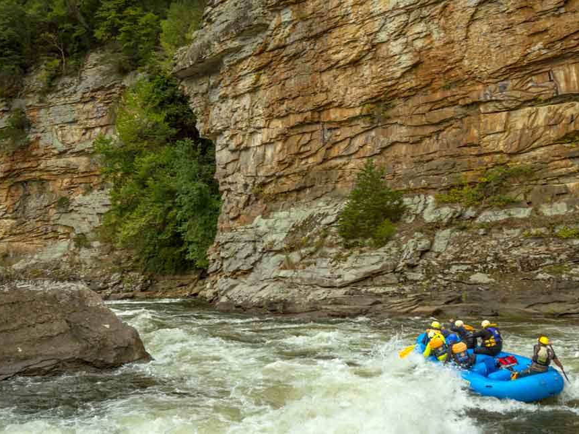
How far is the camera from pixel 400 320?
51.8 ft

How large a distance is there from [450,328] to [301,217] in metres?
10.1

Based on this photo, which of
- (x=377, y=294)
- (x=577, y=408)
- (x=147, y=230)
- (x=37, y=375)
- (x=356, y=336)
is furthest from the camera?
(x=147, y=230)

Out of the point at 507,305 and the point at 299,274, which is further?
the point at 299,274

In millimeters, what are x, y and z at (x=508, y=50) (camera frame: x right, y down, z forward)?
(6995, -5329, 17765)

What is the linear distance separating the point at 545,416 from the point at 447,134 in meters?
12.3

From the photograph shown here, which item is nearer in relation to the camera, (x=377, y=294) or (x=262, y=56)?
(x=377, y=294)

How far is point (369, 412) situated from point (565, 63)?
1360cm

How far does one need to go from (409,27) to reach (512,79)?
395 cm

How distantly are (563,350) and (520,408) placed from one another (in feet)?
10.5

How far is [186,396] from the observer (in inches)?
372

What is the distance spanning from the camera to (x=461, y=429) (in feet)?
25.9

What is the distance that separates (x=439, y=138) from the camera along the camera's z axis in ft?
62.7

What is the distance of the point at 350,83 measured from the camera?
2068cm

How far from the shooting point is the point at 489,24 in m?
18.0

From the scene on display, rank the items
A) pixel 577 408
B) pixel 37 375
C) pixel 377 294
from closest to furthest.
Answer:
pixel 577 408
pixel 37 375
pixel 377 294

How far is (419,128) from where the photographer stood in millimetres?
19536

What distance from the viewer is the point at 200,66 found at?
79.7 feet

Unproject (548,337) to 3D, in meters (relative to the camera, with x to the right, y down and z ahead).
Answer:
(5.81, 2.70, 12.49)

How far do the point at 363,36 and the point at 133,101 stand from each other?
13142 millimetres

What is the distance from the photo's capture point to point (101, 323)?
12.2 m

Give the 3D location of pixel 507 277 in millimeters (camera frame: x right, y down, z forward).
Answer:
(6281, 1742, 16001)

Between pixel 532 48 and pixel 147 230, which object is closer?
pixel 532 48
